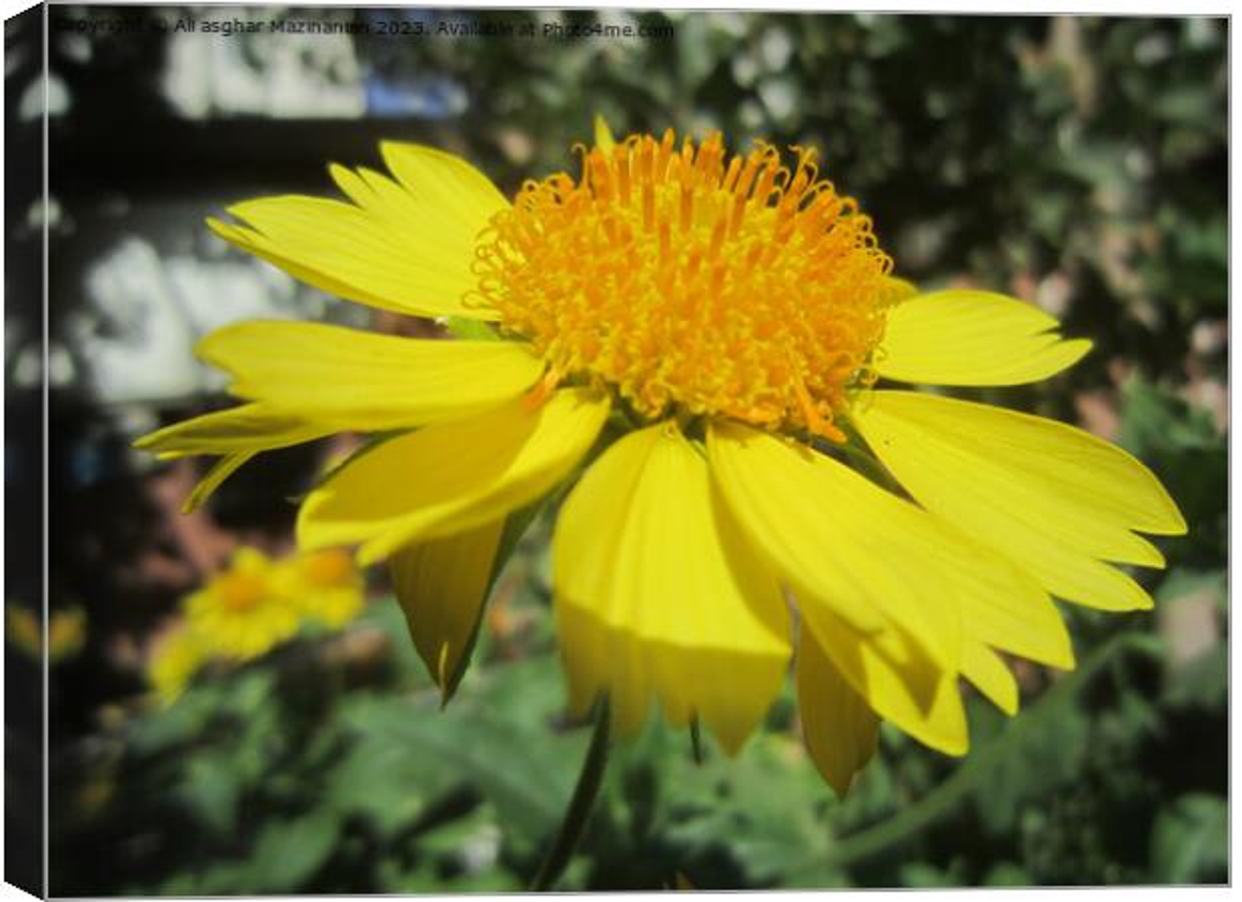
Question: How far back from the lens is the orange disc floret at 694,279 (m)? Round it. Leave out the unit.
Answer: 0.09

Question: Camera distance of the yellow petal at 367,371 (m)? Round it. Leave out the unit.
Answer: 0.08

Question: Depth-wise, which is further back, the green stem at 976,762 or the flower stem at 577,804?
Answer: green stem

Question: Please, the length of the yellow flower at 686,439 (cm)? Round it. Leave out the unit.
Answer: 5

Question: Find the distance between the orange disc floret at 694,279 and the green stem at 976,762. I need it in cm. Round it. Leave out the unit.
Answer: 5

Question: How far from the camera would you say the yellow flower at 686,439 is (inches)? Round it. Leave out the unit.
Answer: 3

